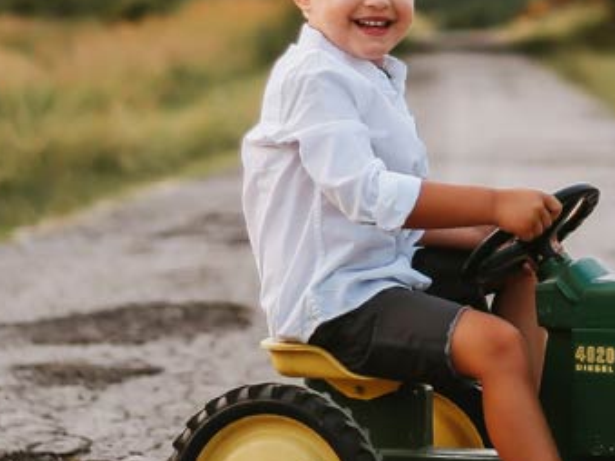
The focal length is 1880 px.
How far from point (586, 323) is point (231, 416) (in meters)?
0.70

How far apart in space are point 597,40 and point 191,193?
37.8m

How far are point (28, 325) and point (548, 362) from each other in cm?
401

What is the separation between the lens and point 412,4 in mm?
3304

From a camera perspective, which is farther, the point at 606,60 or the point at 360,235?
the point at 606,60

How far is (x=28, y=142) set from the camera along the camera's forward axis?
1331 centimetres

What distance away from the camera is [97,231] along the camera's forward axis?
1045cm

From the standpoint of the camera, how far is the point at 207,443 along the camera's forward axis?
359 centimetres

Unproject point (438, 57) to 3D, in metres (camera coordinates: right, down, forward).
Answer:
(3.14, -4.16, 45.17)

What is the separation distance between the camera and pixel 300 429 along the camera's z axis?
3.52 metres

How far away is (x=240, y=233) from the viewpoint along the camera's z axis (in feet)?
33.7

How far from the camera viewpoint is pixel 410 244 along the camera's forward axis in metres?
3.50

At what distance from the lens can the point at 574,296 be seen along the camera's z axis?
3.33 meters

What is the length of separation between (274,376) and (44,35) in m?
20.4

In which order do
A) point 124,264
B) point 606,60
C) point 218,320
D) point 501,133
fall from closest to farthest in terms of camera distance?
point 218,320
point 124,264
point 501,133
point 606,60

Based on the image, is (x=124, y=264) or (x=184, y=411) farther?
(x=124, y=264)

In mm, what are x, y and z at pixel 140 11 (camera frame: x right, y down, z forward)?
(-3398, -4466, 38695)

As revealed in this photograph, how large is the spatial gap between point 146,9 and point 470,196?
36.2m

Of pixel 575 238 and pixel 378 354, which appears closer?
pixel 378 354

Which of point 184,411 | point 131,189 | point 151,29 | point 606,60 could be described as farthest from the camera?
point 606,60

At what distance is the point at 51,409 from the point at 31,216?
5822 millimetres

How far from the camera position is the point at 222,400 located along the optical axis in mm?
3582

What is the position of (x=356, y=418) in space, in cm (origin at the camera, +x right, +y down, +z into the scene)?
(9, 36, 359)
